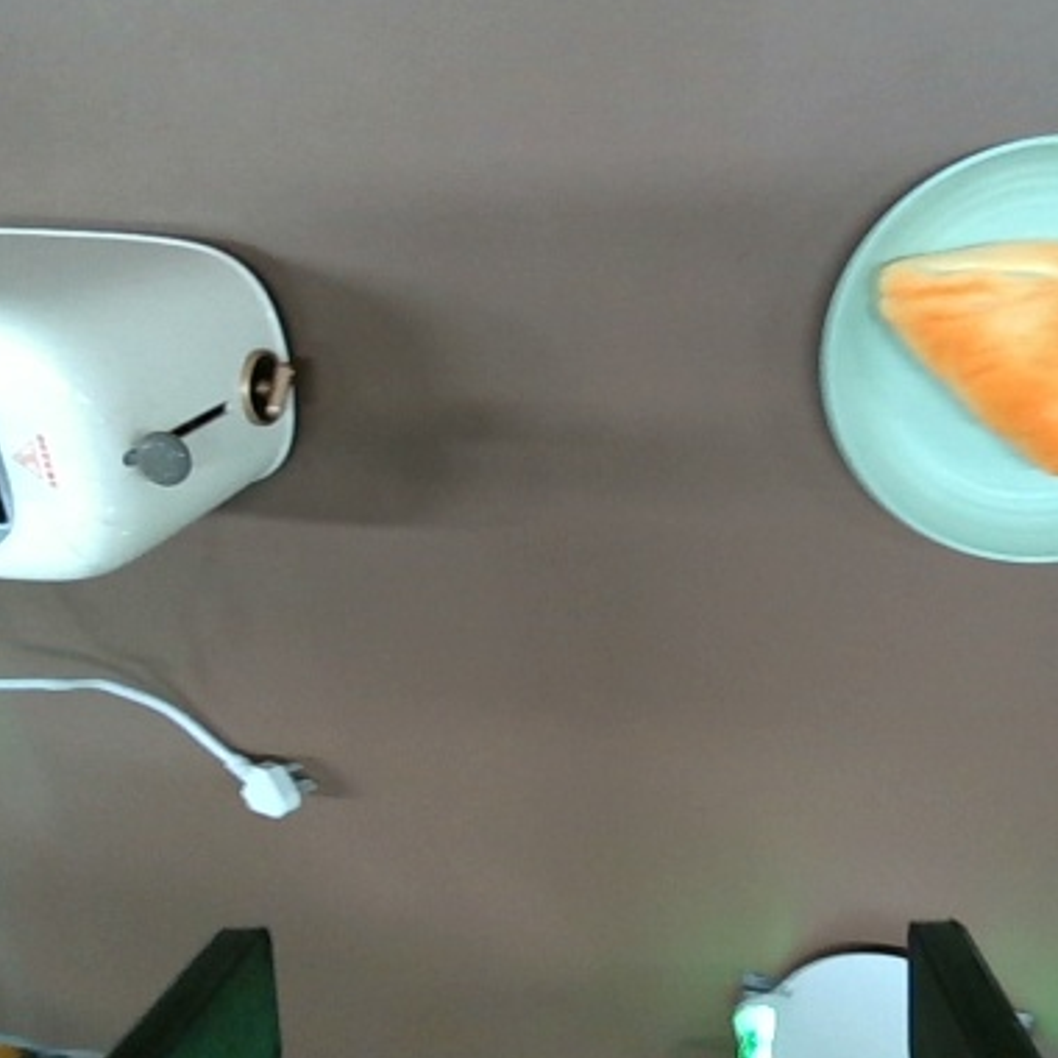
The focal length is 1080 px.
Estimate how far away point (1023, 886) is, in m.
0.642
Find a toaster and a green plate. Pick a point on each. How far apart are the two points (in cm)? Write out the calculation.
Toaster: at (76, 393), depth: about 43.9 cm
Green plate: at (881, 446), depth: about 52.9 cm
Difference in the image plane: about 34.9 cm
Depth difference = 52.9 - 43.9 = 9.0 cm
Total distance = sqrt(difference in the image plane^2 + depth difference^2) = sqrt(34.9^2 + 9.0^2) = 36.0 cm
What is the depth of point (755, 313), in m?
0.526
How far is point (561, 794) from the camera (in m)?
0.683
